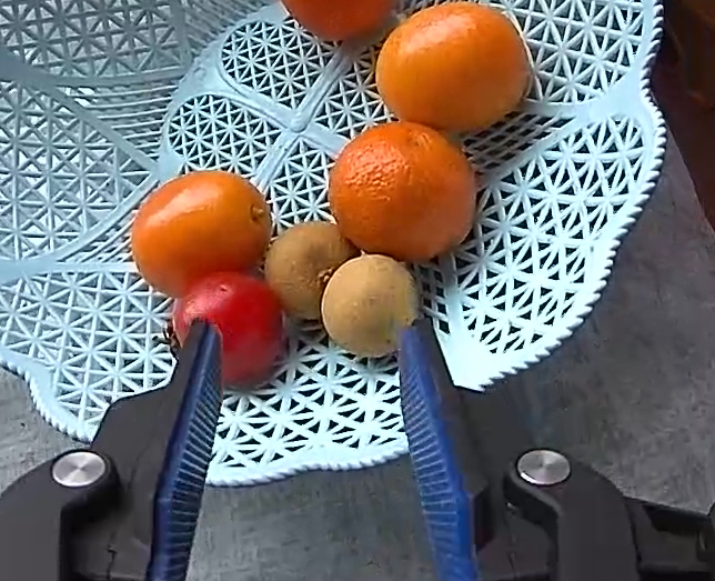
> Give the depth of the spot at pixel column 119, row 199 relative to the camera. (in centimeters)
22 centimeters
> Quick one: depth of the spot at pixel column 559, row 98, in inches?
7 inches
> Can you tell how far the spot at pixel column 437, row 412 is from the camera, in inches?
4 inches
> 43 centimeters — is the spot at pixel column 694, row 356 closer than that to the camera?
yes
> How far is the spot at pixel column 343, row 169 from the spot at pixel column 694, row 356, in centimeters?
11 centimeters
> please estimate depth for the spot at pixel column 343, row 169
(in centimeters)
18 centimeters
